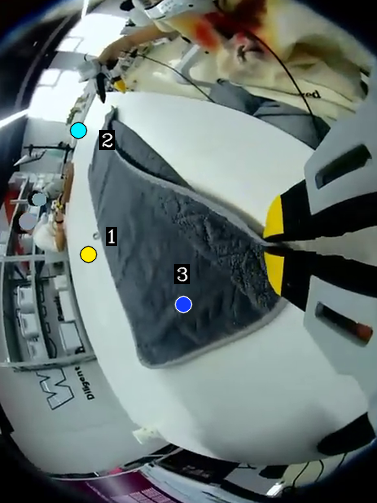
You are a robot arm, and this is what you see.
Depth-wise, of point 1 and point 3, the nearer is point 3.
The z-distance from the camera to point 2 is 197.0 centimeters.
